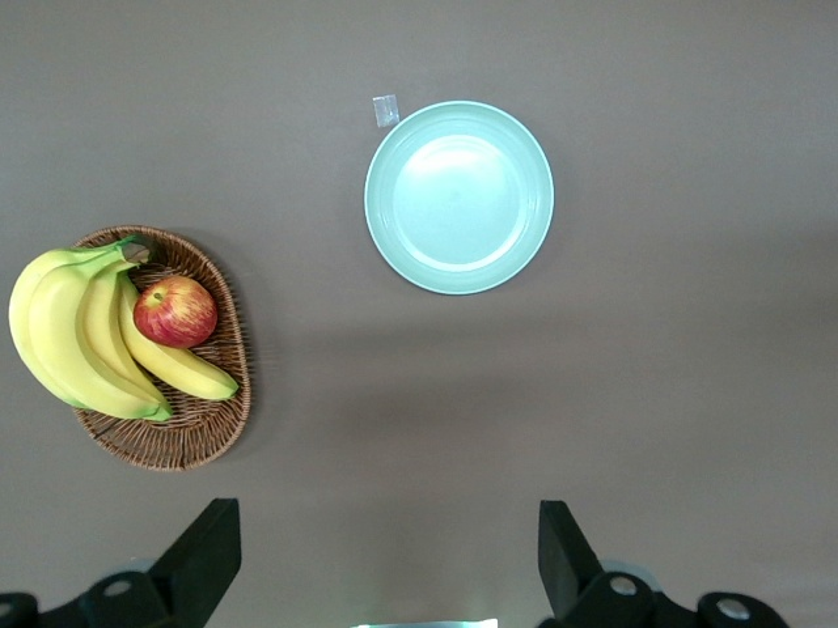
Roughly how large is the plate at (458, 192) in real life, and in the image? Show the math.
Real size ≈ 19.8 cm
Opposite edges: (458, 101), (458, 293)
Size in the image = 293 − 101 = 192 px
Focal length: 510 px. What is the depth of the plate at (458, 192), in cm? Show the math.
Distance = focal length × real size ÷ size in the image = 510 × 19.8 ÷ 192 = 52.6 cm
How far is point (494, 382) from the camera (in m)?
0.594
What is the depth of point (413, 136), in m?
0.529
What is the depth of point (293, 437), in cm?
60.4
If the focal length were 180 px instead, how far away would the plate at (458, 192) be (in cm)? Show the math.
Distance = focal length × real size ÷ size in the image = 180 × 19.8 ÷ 192 = 18.6 cm
